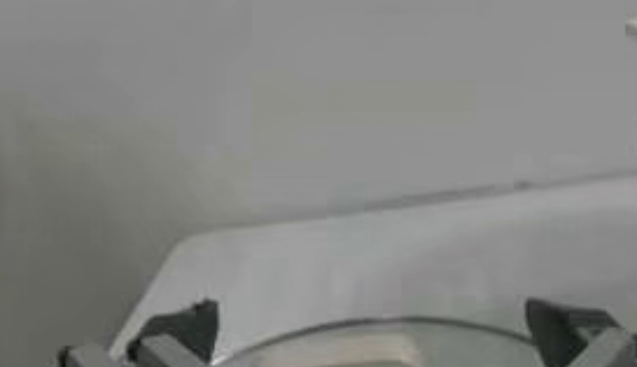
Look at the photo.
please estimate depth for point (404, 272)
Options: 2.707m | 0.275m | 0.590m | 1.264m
0.590m
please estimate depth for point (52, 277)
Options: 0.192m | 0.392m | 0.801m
0.801m
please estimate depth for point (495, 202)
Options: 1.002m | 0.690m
0.690m
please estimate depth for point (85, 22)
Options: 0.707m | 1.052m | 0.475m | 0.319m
0.707m
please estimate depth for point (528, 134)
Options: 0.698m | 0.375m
0.698m
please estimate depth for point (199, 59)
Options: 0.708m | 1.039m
0.708m
